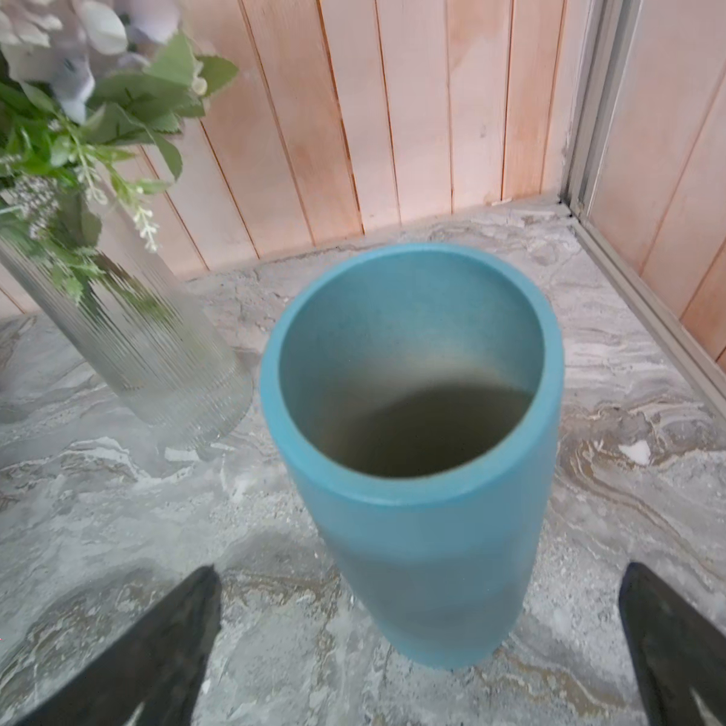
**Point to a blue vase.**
(416, 534)

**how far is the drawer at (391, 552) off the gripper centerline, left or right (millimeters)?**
Not in this picture.

